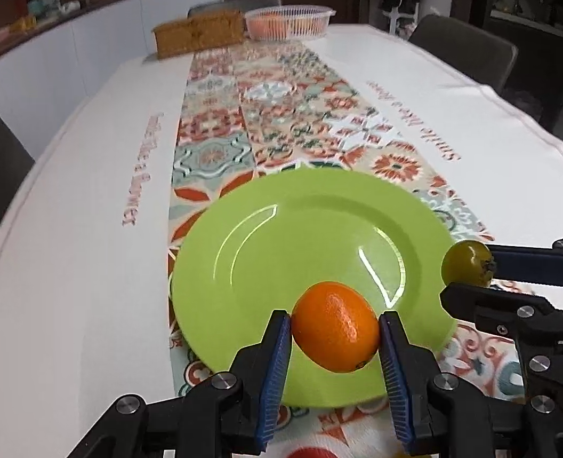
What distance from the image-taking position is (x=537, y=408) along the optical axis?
0.051m

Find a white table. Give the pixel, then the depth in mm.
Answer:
(72, 248), 301 mm

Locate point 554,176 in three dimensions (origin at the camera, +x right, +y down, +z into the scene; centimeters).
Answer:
(35.7, -7.5, 32.0)

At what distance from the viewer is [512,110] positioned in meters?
0.457

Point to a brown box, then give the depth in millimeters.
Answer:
(197, 32), 775 millimeters

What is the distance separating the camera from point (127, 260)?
0.923ft

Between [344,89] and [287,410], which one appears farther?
[344,89]

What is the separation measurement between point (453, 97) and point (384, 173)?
0.298 m

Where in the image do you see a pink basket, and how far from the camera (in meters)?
(290, 21), 0.782 meters

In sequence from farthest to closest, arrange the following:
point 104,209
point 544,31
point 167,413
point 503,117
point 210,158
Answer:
point 544,31, point 503,117, point 210,158, point 104,209, point 167,413

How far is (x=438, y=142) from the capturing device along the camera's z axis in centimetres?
37.7

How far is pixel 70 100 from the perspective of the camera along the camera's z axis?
4.463ft

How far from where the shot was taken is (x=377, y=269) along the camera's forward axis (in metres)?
0.242

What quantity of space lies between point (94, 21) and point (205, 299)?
191.6 centimetres

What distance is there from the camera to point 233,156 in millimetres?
384

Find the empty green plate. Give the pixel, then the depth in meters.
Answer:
(285, 248), 0.266 meters

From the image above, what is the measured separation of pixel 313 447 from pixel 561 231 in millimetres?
319

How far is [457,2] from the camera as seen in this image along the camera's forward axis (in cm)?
131.6

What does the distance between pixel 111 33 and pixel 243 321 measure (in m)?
1.906

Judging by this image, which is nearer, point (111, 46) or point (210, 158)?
point (210, 158)

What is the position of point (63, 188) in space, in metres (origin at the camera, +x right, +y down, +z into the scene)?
(-0.313, -0.058, 0.388)

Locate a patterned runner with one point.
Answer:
(285,109)
